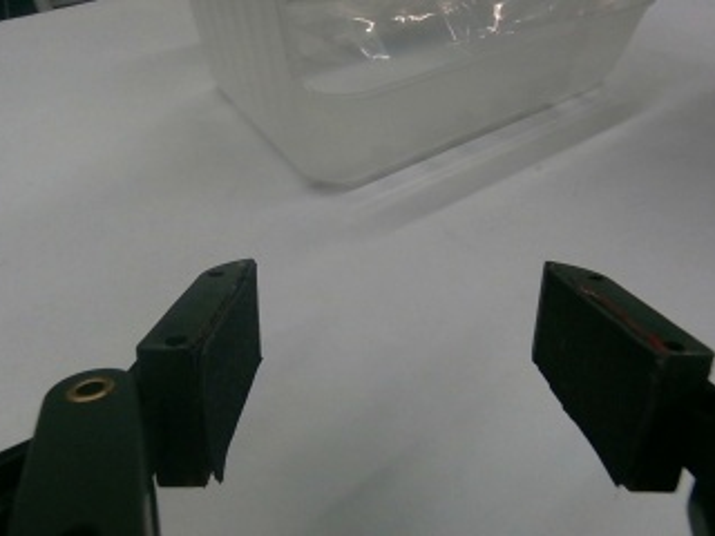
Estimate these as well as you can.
Which is the more faraway one, pixel <602, 405> or pixel <179, 135>?
Answer:
pixel <179, 135>
From the camera's point of view, how much farther is pixel <3, 432> than pixel <599, 336>?
Answer:
2.6in
How do pixel <651, 311> and pixel <459, 97> compare, which is closer to the camera?
Answer:
pixel <651, 311>
How far is pixel <459, 97> away from pixel <360, 101>?
Answer:
2.2in
Could you estimate how far pixel <360, 101> is from the camera?
Answer:
7.4in
how far between pixel <602, 405> and pixel <599, 336>
Answer:
0.5in
